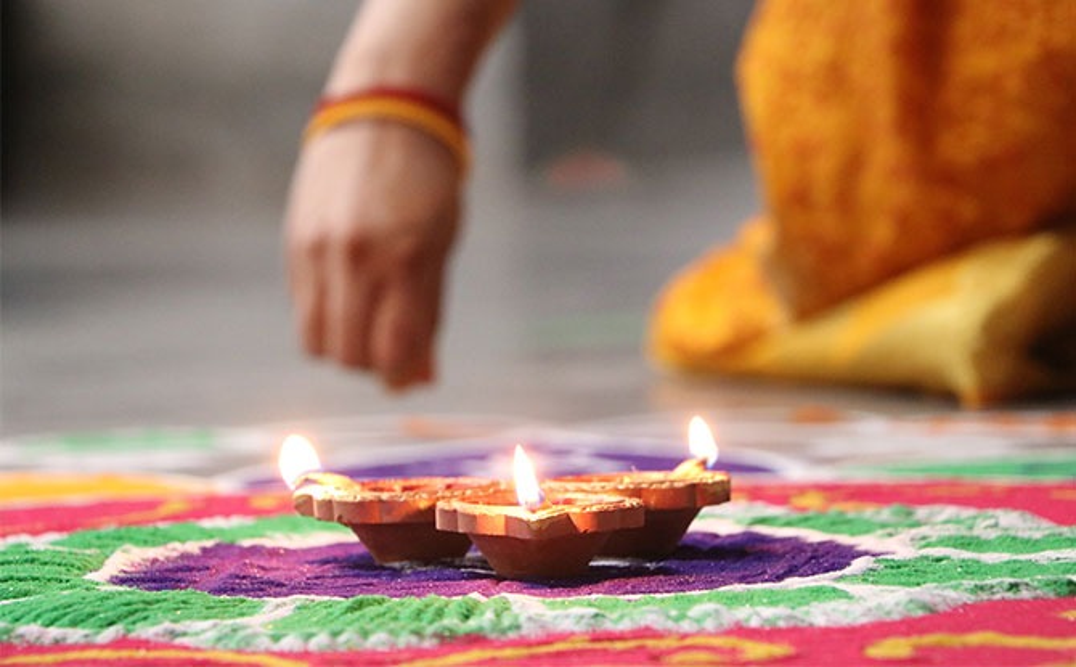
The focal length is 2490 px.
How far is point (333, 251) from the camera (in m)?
1.005
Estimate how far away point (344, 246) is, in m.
1.000
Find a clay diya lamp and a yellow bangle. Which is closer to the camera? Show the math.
Clay diya lamp: pixel (383, 508), depth ≈ 77.4 cm
Yellow bangle: pixel (399, 114), depth ≈ 105.0 cm
Compare the depths: 77.4 < 105.0
Closer to the camera: clay diya lamp
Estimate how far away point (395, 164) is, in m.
1.025
